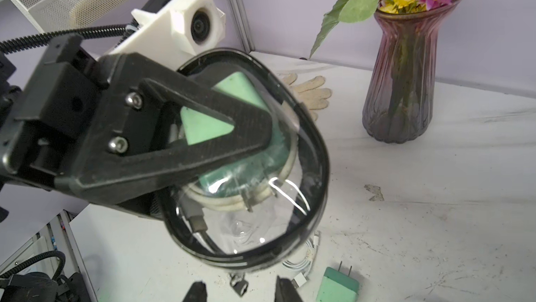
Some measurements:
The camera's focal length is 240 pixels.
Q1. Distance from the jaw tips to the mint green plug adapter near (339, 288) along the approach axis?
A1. roughly 0.14m

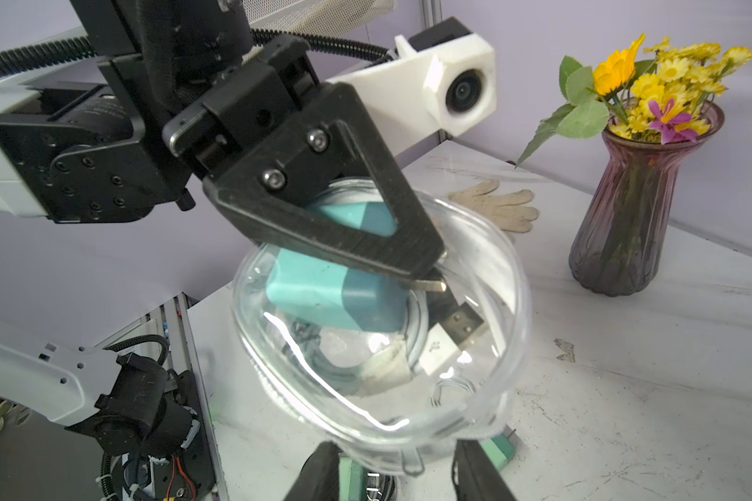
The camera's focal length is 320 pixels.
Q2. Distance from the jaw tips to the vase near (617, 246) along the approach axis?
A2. roughly 0.31m

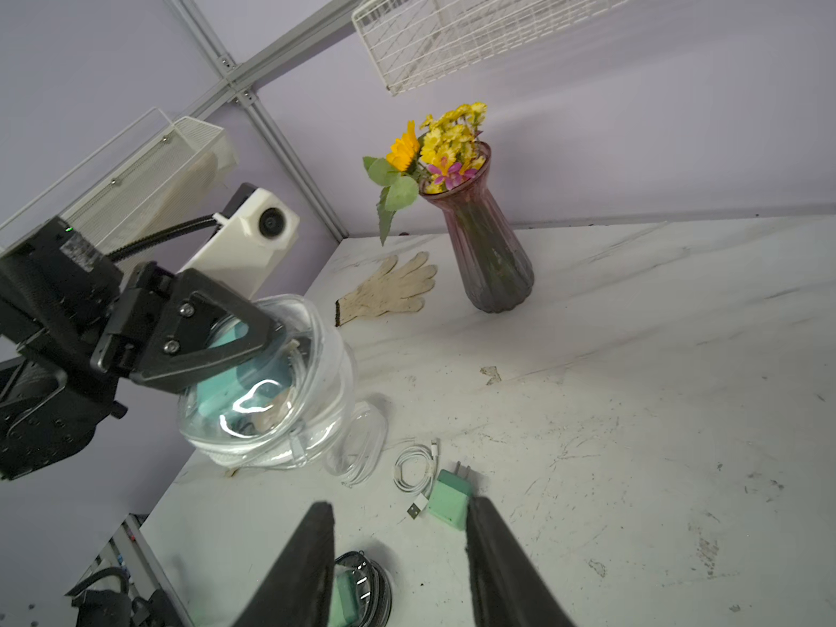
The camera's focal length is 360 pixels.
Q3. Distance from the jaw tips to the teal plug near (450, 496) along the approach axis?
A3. roughly 0.21m

